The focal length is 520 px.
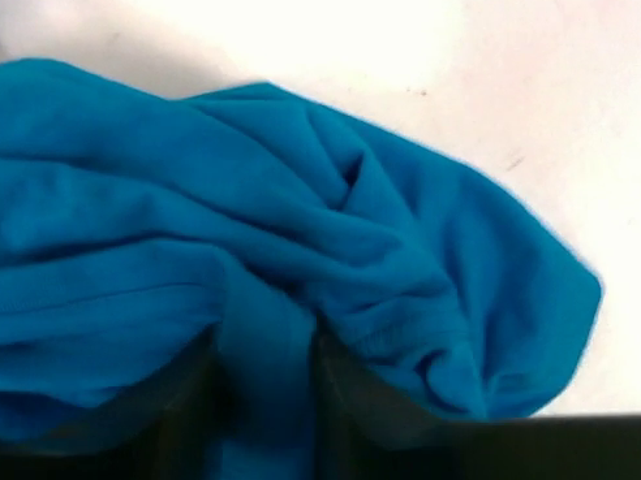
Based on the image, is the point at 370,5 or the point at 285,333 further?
the point at 370,5

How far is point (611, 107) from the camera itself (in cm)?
16.0

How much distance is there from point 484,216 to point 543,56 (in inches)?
2.13

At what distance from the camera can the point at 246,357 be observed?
12.5 cm

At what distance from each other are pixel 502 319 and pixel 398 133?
0.204 ft

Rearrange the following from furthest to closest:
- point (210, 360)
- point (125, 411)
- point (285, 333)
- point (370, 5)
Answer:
1. point (370, 5)
2. point (285, 333)
3. point (210, 360)
4. point (125, 411)

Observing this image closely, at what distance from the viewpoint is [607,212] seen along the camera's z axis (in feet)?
0.53

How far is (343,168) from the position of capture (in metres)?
0.14

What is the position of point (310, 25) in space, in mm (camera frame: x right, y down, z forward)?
(-3, -65, 158)

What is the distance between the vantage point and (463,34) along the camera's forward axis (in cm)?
15.9

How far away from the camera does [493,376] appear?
139mm

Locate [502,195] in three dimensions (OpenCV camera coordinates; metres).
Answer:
(0.050, -0.012, 0.145)

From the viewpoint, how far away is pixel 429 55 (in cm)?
15.9

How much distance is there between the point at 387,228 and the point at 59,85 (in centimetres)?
9.2

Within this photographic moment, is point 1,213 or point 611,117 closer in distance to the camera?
point 1,213

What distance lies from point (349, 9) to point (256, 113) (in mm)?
48

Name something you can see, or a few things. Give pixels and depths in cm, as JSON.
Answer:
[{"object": "t-shirt", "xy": [129, 210], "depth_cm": 12.8}]

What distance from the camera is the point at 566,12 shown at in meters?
0.16
